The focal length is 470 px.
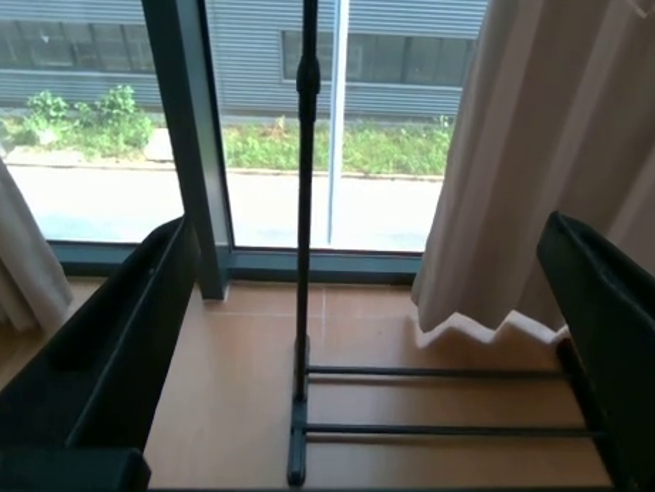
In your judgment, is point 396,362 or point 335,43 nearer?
point 335,43

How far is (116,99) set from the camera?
1.11m

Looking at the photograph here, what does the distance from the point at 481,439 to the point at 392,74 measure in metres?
0.94

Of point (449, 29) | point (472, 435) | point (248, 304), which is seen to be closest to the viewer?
point (449, 29)

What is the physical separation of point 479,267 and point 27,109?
118.5cm

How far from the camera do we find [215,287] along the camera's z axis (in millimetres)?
1359

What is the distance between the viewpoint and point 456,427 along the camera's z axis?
1203 millimetres

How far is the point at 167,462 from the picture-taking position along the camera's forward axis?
109.7 cm

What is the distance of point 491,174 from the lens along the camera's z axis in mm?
1013

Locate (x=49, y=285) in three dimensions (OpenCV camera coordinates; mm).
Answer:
(-694, 99, 1170)

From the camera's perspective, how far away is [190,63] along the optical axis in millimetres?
929

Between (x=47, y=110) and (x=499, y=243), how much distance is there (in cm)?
114.8

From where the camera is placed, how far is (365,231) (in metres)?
1.42

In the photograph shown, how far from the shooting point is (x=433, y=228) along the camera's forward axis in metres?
1.16

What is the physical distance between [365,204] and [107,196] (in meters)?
0.72

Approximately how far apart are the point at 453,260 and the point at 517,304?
0.36 metres

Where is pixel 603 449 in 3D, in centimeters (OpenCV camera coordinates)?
(70.6, 52.2, 116.2)

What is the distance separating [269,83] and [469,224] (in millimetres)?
576

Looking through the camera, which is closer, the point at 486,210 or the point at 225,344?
the point at 486,210

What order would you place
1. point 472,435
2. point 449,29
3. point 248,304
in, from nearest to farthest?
point 449,29, point 472,435, point 248,304

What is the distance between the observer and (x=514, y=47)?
2.764 ft

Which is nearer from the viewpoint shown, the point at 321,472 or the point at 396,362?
the point at 321,472

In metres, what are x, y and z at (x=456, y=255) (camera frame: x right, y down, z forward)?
(0.313, 0.024, 1.122)
